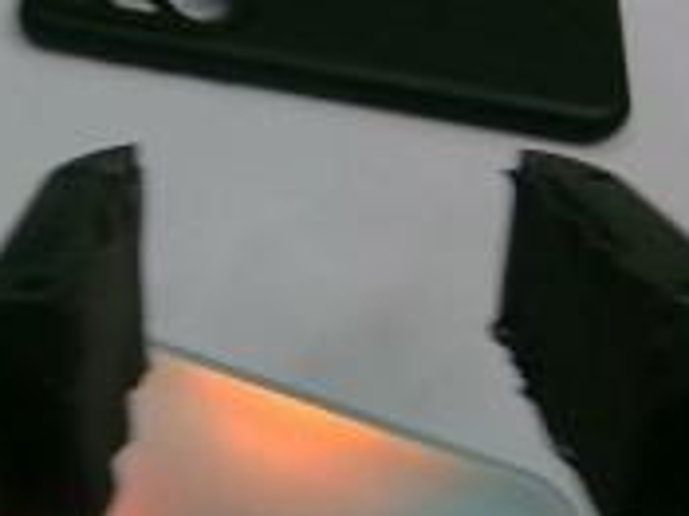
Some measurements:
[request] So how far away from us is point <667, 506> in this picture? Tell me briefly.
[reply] Around 8.6cm.
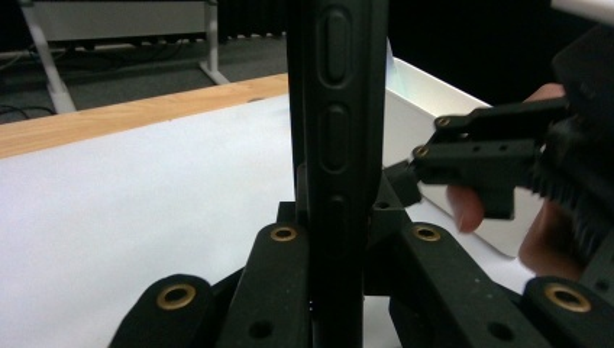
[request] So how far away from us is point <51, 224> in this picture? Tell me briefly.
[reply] Around 25.7cm.
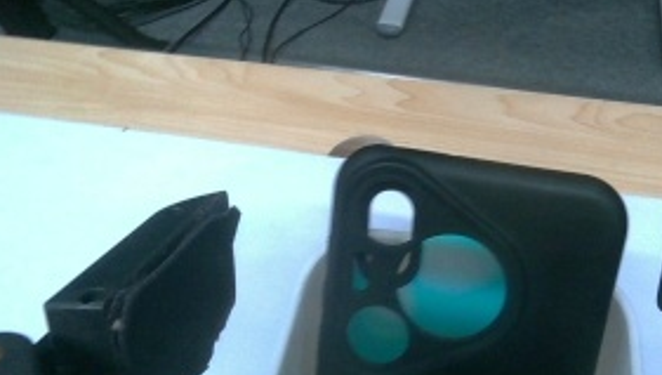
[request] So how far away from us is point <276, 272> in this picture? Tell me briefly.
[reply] Around 26.7cm.
